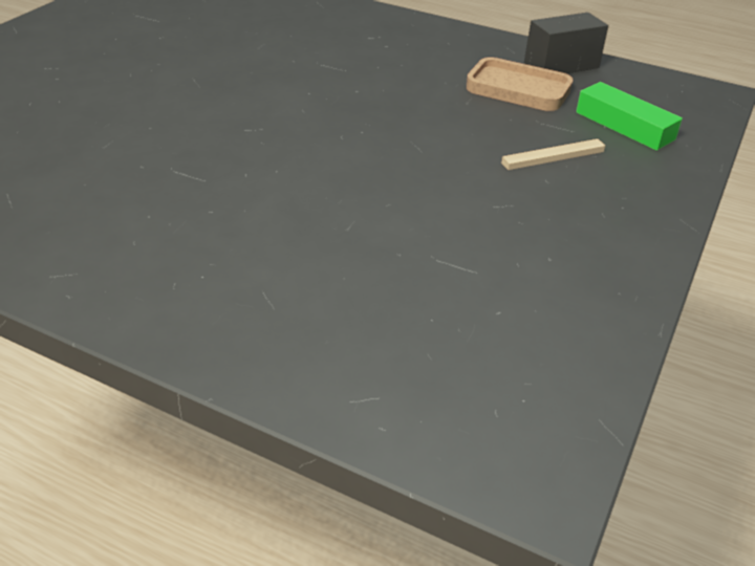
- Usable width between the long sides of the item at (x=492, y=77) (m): 0.056
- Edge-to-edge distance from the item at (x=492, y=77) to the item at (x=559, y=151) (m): 0.073
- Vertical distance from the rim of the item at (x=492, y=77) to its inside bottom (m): 0.008
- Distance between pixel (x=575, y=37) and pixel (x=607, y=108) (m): 0.117
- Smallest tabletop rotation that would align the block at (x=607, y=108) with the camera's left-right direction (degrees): 48
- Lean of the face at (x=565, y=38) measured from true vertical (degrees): 0
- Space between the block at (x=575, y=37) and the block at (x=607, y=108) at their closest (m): 0.068
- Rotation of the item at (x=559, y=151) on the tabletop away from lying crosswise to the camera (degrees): 22
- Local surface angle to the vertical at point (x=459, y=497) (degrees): 90
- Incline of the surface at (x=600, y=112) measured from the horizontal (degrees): 90
